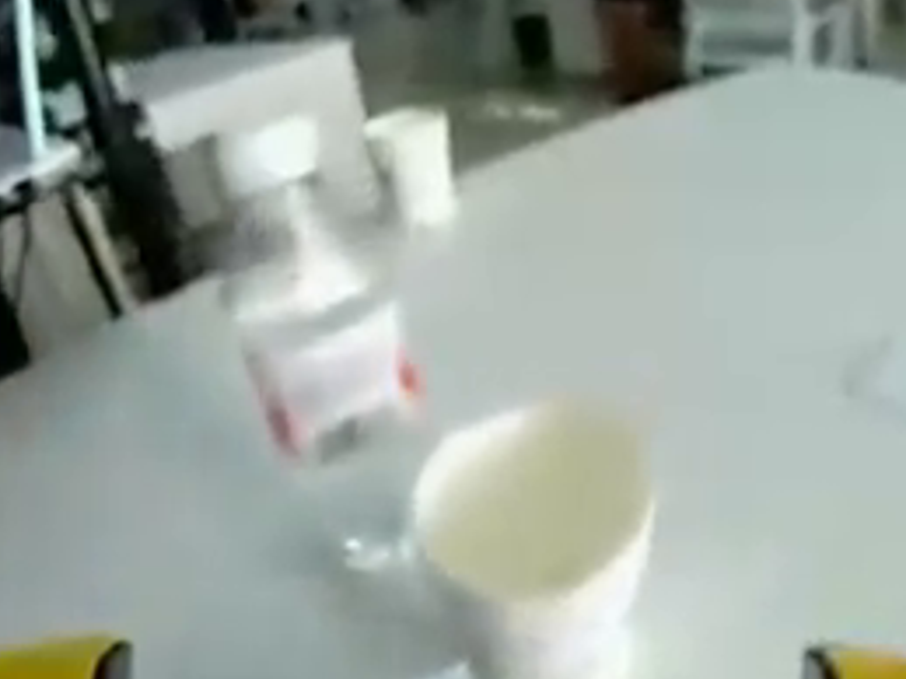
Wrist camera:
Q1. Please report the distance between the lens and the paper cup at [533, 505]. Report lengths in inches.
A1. roughly 7.7 in

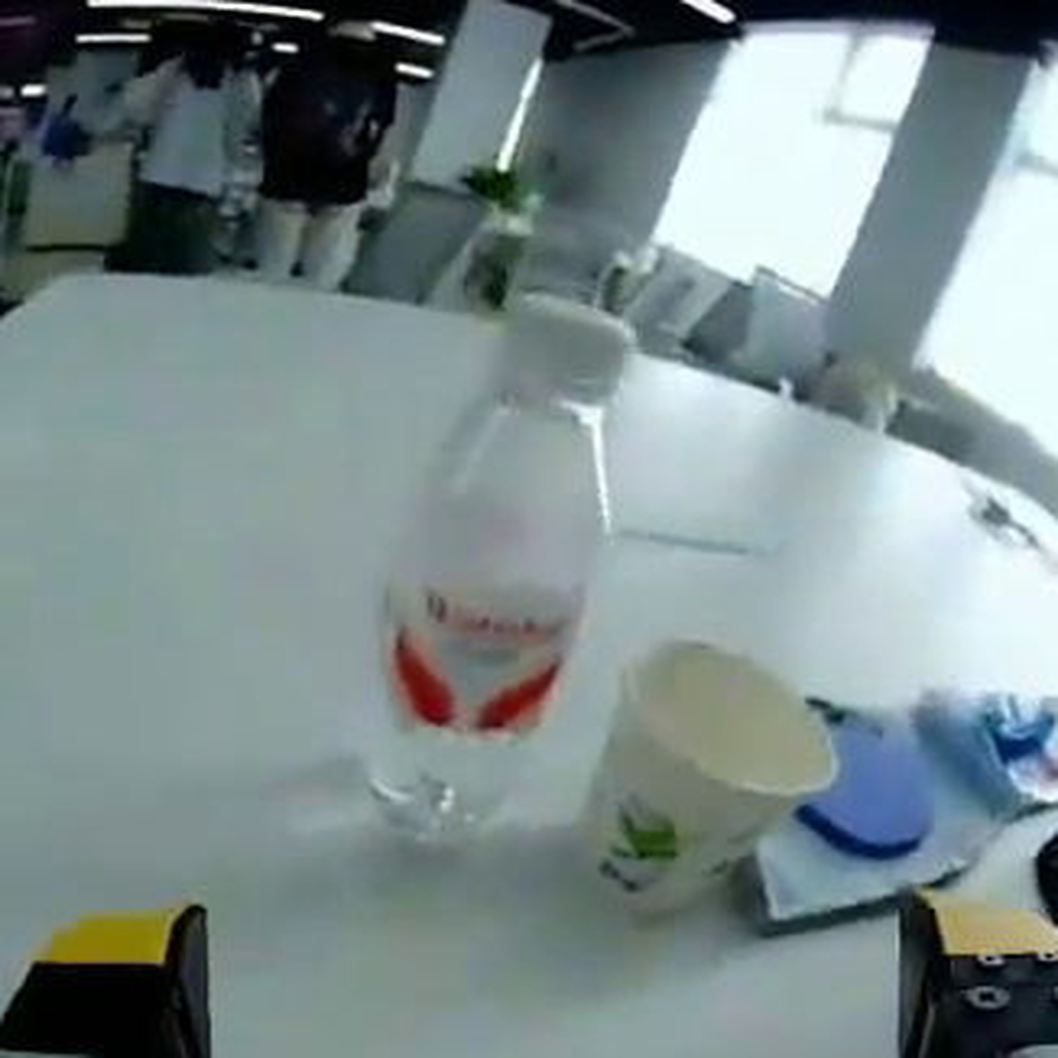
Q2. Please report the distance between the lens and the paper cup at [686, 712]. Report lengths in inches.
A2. roughly 9.2 in

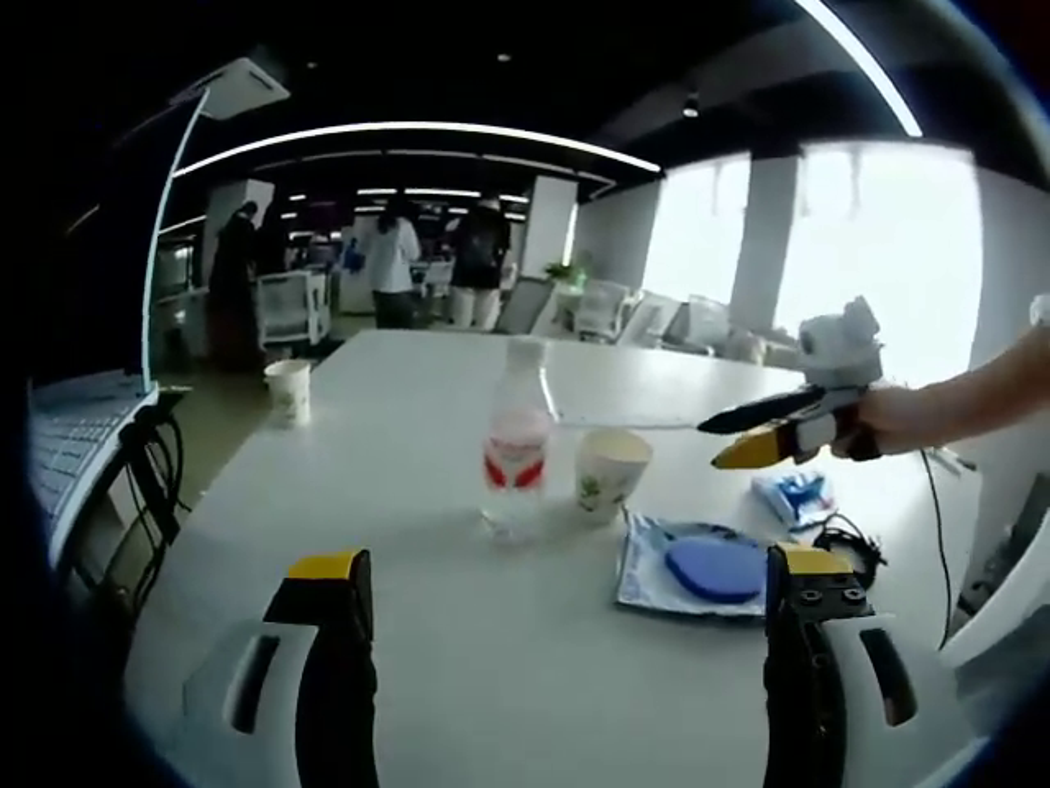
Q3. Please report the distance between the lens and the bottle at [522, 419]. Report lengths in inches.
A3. roughly 9.8 in

